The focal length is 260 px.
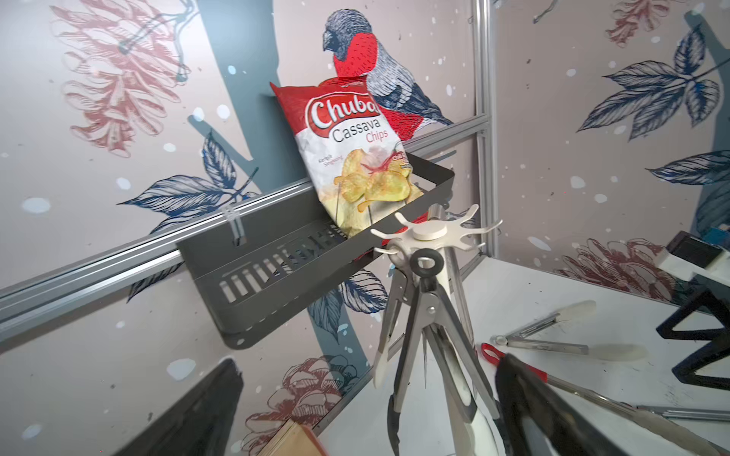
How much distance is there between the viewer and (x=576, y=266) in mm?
739

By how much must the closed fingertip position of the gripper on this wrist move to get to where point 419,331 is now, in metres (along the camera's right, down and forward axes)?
(0.043, 0.027, 0.100)

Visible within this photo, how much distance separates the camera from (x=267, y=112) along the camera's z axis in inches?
15.55

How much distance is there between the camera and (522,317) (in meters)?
0.613

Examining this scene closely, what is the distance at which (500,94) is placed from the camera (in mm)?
714

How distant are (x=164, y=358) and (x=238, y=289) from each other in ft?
0.541

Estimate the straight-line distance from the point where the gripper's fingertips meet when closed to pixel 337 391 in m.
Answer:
0.544

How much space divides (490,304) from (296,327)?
19.38 inches

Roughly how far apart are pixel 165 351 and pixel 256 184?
25.1 centimetres

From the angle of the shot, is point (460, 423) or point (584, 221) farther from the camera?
point (584, 221)

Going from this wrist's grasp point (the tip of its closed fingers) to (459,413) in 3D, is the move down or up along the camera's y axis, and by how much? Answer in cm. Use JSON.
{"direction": "down", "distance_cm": 9.8}

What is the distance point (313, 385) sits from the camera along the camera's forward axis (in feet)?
1.701

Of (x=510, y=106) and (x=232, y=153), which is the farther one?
(x=510, y=106)

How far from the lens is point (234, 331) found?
240mm

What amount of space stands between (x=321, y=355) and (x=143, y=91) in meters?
0.495

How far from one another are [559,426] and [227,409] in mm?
100

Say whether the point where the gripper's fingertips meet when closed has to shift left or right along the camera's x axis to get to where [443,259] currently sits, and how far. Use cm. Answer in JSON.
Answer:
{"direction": "right", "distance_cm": 5.8}

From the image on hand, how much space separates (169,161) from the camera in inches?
12.81

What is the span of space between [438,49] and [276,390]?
766 mm

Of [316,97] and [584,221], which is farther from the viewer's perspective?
[584,221]

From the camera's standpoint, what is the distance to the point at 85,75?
0.879 ft

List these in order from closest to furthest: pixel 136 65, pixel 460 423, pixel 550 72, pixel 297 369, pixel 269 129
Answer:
pixel 460 423 < pixel 136 65 < pixel 269 129 < pixel 297 369 < pixel 550 72

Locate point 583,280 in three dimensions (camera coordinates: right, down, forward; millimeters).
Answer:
(636, 156, 740)

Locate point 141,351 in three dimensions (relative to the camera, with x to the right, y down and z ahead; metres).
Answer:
(-0.289, 0.157, 0.333)

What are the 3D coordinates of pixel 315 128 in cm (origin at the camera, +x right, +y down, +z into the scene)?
(-6.9, -12.8, 37.0)

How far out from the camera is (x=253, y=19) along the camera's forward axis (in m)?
0.362

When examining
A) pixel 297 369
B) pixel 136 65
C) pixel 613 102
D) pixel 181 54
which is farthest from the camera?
pixel 613 102
